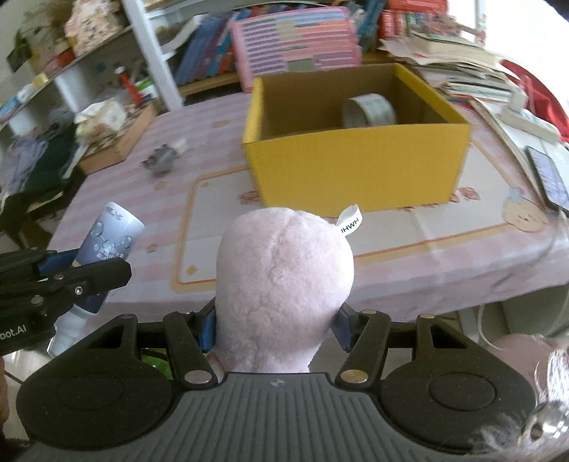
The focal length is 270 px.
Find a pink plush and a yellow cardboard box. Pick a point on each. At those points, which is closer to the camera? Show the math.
Pink plush: at (285, 265), depth ≈ 10.4 cm
Yellow cardboard box: at (309, 164), depth ≈ 25.4 cm
Compare the depths: 10.4 < 25.4
Answer: pink plush
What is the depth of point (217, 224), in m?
0.346
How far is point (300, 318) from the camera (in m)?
0.101
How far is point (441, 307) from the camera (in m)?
0.289
